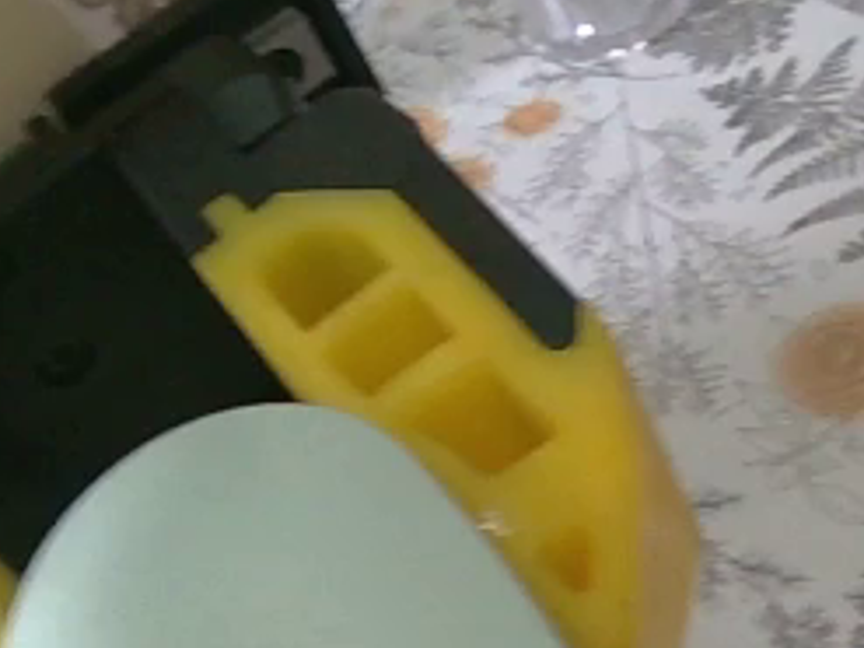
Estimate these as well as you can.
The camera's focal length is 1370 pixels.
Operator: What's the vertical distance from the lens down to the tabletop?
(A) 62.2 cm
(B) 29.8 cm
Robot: B
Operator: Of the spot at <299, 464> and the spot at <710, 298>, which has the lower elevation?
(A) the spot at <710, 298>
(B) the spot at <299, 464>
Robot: A
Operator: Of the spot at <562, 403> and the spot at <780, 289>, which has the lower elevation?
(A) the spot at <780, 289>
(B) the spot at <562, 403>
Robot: A
